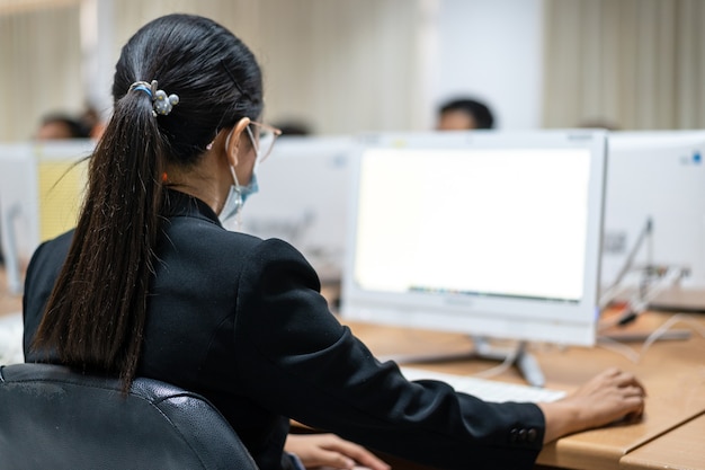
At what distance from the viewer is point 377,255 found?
1655 mm

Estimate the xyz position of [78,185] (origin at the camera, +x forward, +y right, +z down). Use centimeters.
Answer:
(118, -39, -7)

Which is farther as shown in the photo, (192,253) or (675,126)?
(675,126)

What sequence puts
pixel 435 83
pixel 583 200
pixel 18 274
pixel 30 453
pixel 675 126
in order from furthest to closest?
pixel 435 83 > pixel 675 126 > pixel 18 274 > pixel 583 200 > pixel 30 453

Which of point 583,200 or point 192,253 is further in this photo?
point 583,200

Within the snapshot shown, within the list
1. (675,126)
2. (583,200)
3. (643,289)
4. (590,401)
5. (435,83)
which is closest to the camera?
(590,401)

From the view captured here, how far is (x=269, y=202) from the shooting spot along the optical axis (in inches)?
89.8

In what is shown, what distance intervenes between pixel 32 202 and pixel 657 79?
297cm

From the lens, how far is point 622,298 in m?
1.98

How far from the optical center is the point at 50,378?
908 mm

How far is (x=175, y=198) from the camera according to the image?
3.41ft

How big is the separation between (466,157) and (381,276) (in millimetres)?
288

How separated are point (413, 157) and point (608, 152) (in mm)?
381

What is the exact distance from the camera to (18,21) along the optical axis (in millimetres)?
5898

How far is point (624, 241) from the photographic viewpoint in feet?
5.99

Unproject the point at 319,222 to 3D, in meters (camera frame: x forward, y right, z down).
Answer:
(2.25, -0.09, -0.03)

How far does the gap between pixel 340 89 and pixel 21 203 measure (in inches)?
104

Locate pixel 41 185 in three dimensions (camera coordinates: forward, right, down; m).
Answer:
(2.29, -0.85, -0.14)

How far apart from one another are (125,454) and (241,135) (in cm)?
46

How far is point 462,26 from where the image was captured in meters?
4.60

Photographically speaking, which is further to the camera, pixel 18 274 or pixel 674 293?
pixel 18 274

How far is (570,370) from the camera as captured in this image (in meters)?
1.60

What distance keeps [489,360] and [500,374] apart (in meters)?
0.12
